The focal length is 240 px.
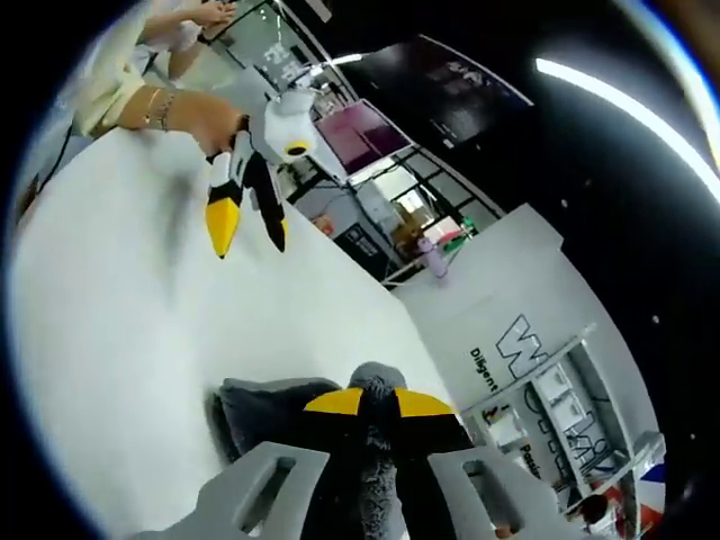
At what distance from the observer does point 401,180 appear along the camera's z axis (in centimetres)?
475.8

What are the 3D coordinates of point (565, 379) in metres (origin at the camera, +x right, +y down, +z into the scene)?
(1.564, 0.807, 1.353)

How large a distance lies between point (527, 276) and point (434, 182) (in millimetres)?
2785

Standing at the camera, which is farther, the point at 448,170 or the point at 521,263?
the point at 448,170

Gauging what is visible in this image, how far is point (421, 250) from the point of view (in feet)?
7.42

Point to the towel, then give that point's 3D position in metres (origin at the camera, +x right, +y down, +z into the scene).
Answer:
(261, 407), at (-0.092, 0.104, 0.160)

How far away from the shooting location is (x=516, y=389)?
1992 mm

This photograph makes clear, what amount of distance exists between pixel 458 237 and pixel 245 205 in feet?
7.92

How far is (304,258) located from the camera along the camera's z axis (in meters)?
0.46

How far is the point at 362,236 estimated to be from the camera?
2.36m

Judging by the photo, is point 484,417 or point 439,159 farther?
point 439,159

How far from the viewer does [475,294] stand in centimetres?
258.2

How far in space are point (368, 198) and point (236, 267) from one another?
7.370ft

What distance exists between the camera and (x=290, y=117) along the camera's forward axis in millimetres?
199

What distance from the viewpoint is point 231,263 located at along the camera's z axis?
0.26m

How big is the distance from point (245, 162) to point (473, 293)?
8.960 ft

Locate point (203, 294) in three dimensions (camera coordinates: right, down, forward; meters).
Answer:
(-0.170, 0.013, 0.192)

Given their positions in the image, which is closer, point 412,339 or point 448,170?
point 412,339
